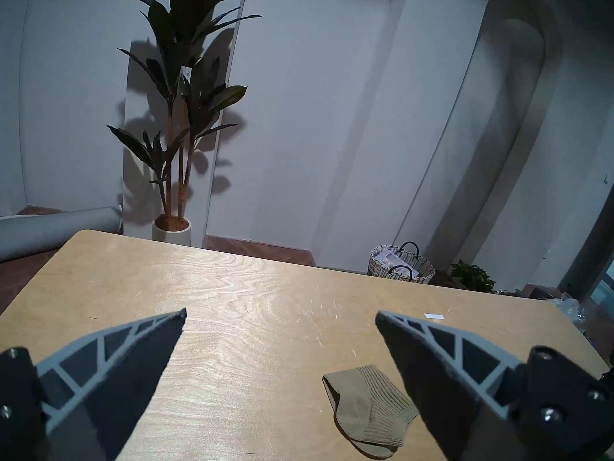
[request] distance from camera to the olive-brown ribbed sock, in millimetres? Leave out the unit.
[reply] 294
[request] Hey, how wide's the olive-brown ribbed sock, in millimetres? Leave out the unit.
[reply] 109
